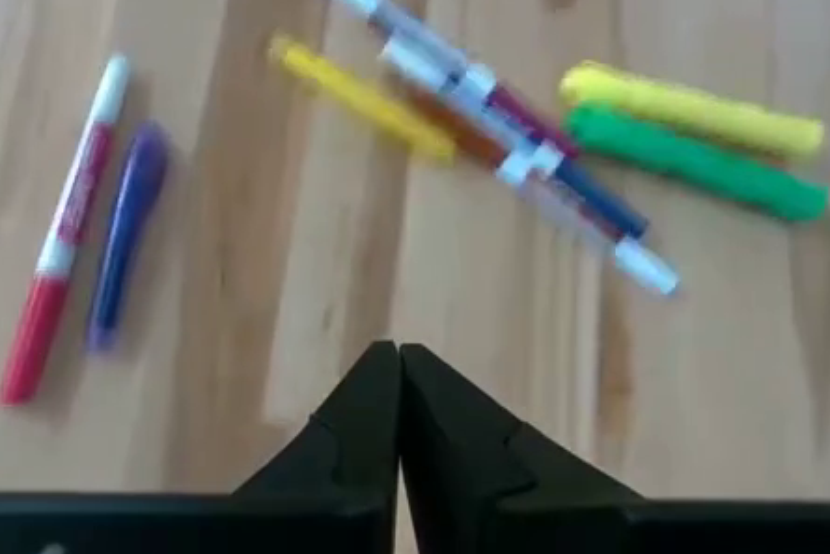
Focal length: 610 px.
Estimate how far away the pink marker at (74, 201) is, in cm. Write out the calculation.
True span ≈ 13.5 cm
Opposite edges: (14, 403), (118, 56)
Span in the image = √((118 − 14)² + (403 − 56)²) = 362 px
Depth = focal length × true span ÷ span in the image = 610 × 13.5 ÷ 362 = 22.7 cm
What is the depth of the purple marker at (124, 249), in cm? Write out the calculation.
True span ≈ 9.0 cm
Opposite edges: (99, 349), (156, 123)
Span in the image = √((156 − 99)² + (349 − 123)²) = 233 px
Depth = focal length × true span ÷ span in the image = 610 × 9.0 ÷ 233 = 23.6 cm
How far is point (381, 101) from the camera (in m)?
0.252
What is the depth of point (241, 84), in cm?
25.1
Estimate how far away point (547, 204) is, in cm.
25.8
